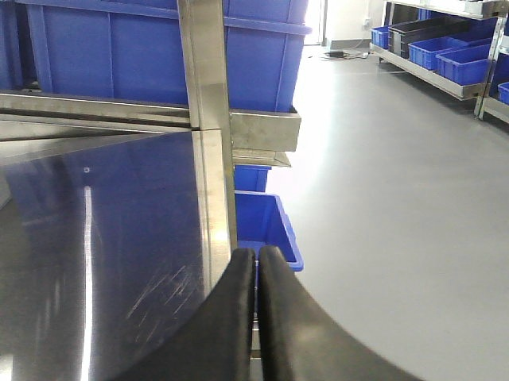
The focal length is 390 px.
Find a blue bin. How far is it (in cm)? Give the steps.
Location: (464, 67)
Edge pixels: (437, 71), (488, 63)
Size in pixels = √((488 - 437)² + (71 - 63)²) = 52 px
Real size ≈ 38.4 cm
Depth = focal length · real size / size in pixels = 390 · 38.4 / 52 = 288.0 cm
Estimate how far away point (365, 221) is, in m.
1.770
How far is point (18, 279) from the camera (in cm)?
33.1
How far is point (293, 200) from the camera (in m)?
1.949
